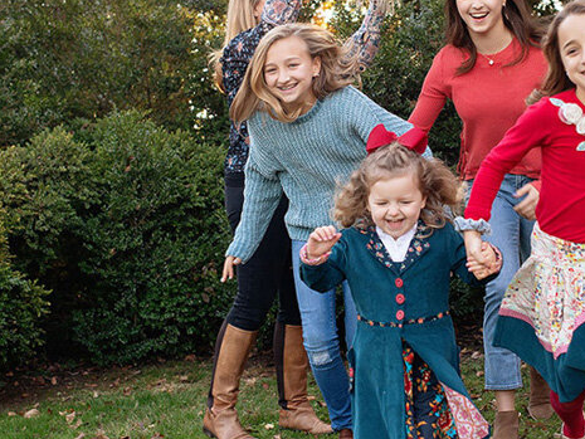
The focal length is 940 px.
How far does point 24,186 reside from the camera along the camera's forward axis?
6477 millimetres

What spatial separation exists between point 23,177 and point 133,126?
1.04 m

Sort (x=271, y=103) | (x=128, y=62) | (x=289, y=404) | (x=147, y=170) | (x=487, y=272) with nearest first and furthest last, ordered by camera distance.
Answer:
(x=487, y=272), (x=271, y=103), (x=289, y=404), (x=147, y=170), (x=128, y=62)

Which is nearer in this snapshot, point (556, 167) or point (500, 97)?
point (556, 167)

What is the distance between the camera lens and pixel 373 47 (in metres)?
4.44

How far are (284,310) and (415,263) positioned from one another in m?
1.54

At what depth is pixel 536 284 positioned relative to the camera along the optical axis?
137 inches

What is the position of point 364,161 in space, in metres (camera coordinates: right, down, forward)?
(0.28, -0.22, 3.64)

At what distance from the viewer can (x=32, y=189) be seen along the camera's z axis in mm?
6650

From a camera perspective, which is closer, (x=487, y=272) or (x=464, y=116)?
(x=487, y=272)

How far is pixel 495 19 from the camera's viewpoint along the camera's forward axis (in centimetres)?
413

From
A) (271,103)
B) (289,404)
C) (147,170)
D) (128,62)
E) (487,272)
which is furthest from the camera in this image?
(128,62)

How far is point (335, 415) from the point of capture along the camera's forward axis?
15.0 feet

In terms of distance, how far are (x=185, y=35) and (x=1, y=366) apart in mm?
3738

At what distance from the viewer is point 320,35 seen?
4.04m

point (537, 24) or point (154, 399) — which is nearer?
point (537, 24)

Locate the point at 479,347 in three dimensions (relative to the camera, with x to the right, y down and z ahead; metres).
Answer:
(1.31, 0.89, 6.60)

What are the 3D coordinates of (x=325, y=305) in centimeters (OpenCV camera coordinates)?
(15, 39, 439)

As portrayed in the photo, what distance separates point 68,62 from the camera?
31.8 feet

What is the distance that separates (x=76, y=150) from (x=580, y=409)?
4.35m

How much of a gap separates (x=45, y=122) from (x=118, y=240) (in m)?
2.76

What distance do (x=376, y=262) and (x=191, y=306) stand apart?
132 inches

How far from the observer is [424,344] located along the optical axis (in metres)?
3.51
